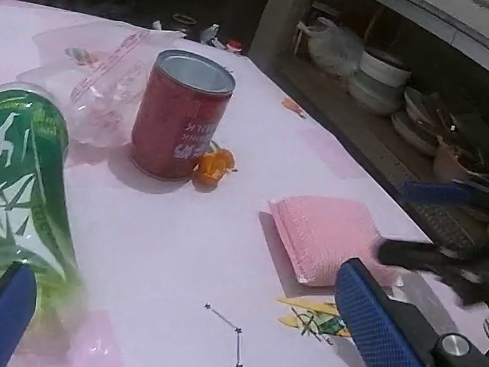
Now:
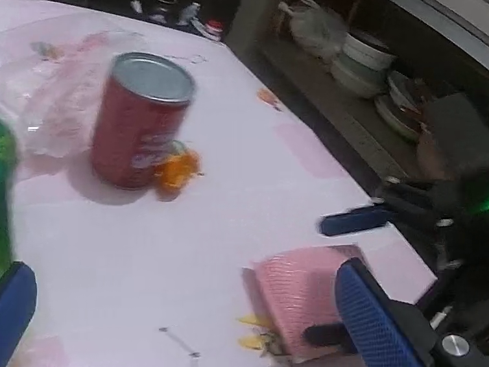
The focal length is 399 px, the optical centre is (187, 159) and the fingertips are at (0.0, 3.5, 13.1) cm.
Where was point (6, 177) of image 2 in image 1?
[59, 153]
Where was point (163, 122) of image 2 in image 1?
[205, 112]
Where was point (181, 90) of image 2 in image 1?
[223, 83]
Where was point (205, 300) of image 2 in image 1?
[245, 281]
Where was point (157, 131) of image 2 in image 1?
[200, 121]
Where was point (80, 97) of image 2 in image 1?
[123, 91]
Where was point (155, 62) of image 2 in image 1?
[195, 59]
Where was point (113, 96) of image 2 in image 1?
[157, 87]
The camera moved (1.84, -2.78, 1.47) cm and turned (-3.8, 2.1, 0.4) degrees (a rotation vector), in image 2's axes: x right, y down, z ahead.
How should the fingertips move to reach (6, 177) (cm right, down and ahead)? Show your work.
Same point in image 1: (59, 153)
Lens distortion: noticeable, but triangulation still works here
With the camera's turn undone = (59, 153) rotated by (3.8, -2.1, -0.4) degrees = (42, 127)
Parallax in y = 127 - 177 = -50 px
Pixels from centre = 127 - 159 = -32 px
Depth = (focal length * move down - pixels from centre * move ahead) / parallax = (399 * (-2.78) - (-32) * 1.47) / (-50) = (-1109.22 - (-47.04)) / (-50) = -1062.18 / (-50) = 21.2 cm
Right of the camera: about -10.4 cm
Down from the camera: about 1.0 cm
Offset = (right, down, depth) - fingertips = (-10.4, 1.0, 21.2) - (0.0, 3.5, 13.1) = (-10.4, -2.5, 8.1) cm
Between the fingers? no
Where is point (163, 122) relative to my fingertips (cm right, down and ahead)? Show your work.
Same point in image 1: (205, 112)
Lens distortion: small
With the camera's turn undone = (205, 112) rotated by (3.8, -2.1, -0.4) degrees = (190, 85)
Parallax in y = 85 - 122 = -37 px
Pixels from centre = 85 - 159 = -74 px
Depth = (focal length * move down - pixels from centre * move ahead) / parallax = (399 * (-2.78) - (-74) * 1.47) / (-37) = (-1109.22 - (-108.78)) / (-37) = -1000.44 / (-37) = 27.0 cm
Right of the camera = (x - centre x) * depth / focal length = (163 - 187) * 27.0 / 399 = -1.6 cm
Down from the camera = (y - centre y) * depth / focal length = (122 - 159) * 27.0 / 399 = -2.5 cm
Offset = (right, down, depth) - fingertips = (-1.6, -2.5, 27.0) - (0.0, 3.5, 13.1) = (-1.6, -6.0, 13.9) cm
Between the fingers? no
